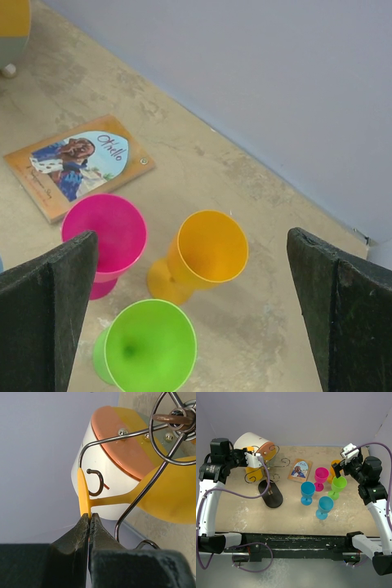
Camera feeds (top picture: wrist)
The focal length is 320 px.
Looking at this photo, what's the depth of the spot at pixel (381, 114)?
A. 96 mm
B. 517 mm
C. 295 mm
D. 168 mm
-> B. 517 mm
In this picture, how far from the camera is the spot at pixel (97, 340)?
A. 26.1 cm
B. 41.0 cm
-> B. 41.0 cm
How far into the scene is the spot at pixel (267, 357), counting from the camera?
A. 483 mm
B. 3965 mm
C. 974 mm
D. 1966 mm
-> A. 483 mm
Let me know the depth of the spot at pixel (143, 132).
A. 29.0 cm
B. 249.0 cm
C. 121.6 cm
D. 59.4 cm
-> D. 59.4 cm
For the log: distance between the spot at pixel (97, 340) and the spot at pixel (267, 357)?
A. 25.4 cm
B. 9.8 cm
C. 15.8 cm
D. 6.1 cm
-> A. 25.4 cm
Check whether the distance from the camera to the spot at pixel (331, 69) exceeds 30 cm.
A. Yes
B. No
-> A. Yes
